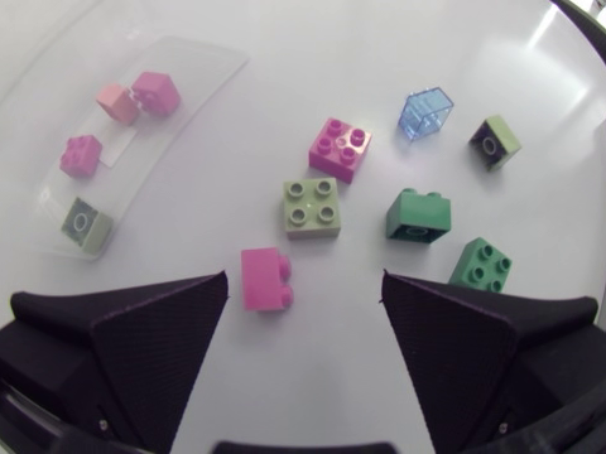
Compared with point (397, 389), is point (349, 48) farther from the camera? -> yes
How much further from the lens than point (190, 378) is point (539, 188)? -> Point (539, 188) is farther by 4.2 inches.
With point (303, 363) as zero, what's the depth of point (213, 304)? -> Depth difference is -2.4 inches.
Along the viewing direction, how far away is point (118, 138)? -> I'd say 8.2 inches.
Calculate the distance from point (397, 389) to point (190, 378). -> Somewhere around 5.1 inches.
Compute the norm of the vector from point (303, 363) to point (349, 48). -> approx 10.3 inches
